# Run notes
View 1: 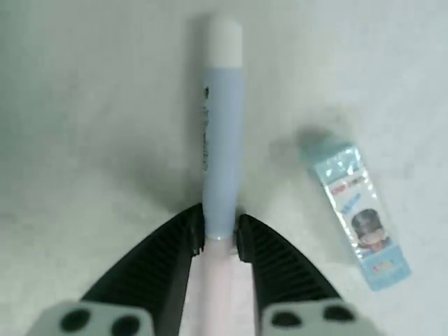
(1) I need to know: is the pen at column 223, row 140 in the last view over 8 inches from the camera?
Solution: No
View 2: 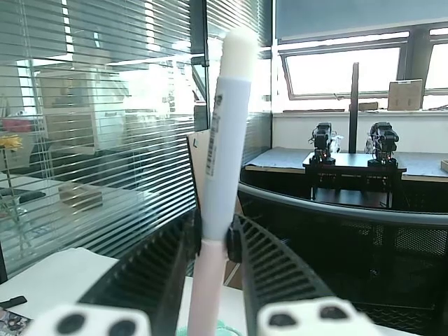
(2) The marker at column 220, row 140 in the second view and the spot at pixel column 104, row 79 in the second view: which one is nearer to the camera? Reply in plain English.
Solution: Of the marker at column 220, row 140 in the second view and the spot at pixel column 104, row 79 in the second view, the shallower in depth is the marker at column 220, row 140 in the second view.
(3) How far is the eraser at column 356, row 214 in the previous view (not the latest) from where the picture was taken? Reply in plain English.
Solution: Relative to the camera, the eraser at column 356, row 214 in the previous view (not the latest) sits at a depth of 5.3 inches.
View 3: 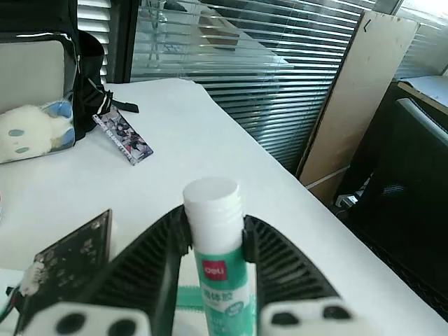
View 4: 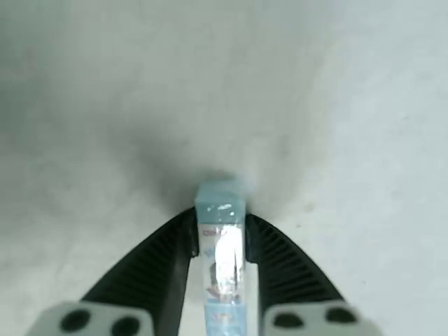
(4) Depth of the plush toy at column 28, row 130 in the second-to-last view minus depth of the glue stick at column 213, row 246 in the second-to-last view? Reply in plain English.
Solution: With the glue stick at column 213, row 246 in the second-to-last view set to zero depth, the plush toy at column 28, row 130 in the second-to-last view sits at 11.1 inches.
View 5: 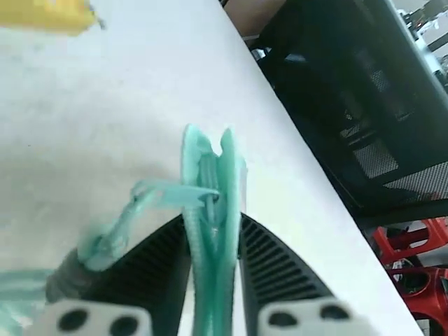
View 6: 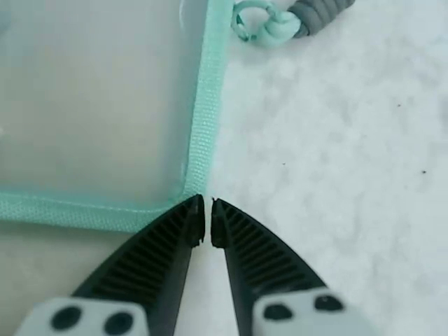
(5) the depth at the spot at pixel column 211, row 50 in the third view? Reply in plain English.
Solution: The spot at pixel column 211, row 50 in the third view sits 31.5 inches from the camera.
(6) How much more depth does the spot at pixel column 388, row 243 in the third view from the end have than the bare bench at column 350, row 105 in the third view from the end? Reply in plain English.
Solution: The spot at pixel column 388, row 243 in the third view from the end is more remote from the camera than the bare bench at column 350, row 105 in the third view from the end by 0.9 inches.
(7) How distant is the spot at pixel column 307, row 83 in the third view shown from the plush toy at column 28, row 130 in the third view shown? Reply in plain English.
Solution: The distance separating the plush toy at column 28, row 130 in the third view shown and the spot at pixel column 307, row 83 in the third view shown is roughly 34.5 inches.
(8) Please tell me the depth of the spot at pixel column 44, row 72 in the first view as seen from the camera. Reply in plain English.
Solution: The distance between the lens and the spot at pixel column 44, row 72 in the first view is 4.6 inches.
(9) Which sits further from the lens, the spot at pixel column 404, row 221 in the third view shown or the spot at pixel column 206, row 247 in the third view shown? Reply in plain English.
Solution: When the spot at pixel column 206, row 247 in the third view shown and the spot at pixel column 404, row 221 in the third view shown are compared by camera distance, the farther is the spot at pixel column 404, row 221 in the third view shown.
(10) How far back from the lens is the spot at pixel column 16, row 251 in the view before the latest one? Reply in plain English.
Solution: The image puts the spot at pixel column 16, row 251 in the view before the latest one at a depth of 8.3 inches.
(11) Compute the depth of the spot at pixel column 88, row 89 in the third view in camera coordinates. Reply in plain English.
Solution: The spot at pixel column 88, row 89 in the third view appears at a camera distance of 18.0 inches.
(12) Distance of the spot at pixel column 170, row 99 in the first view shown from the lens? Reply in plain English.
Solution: The z-distance from the camera to the spot at pixel column 170, row 99 in the first view shown is 4.9 inches.
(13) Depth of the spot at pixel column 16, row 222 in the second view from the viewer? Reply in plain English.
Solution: Looking through the camera, the spot at pixel column 16, row 222 in the second view is about 28.9 inches away.
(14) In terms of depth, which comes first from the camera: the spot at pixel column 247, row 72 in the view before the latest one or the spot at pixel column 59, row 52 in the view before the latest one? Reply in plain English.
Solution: Between the spot at pixel column 247, row 72 in the view before the latest one and the spot at pixel column 59, row 52 in the view before the latest one, the one that comes first in depth is the spot at pixel column 59, row 52 in the view before the latest one.
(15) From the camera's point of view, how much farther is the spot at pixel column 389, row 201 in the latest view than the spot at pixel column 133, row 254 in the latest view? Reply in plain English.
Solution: Relative to the camera, the spot at pixel column 389, row 201 in the latest view is deeper than the spot at pixel column 133, row 254 in the latest view by 1.9 inches.
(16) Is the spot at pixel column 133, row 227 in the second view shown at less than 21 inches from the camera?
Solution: No
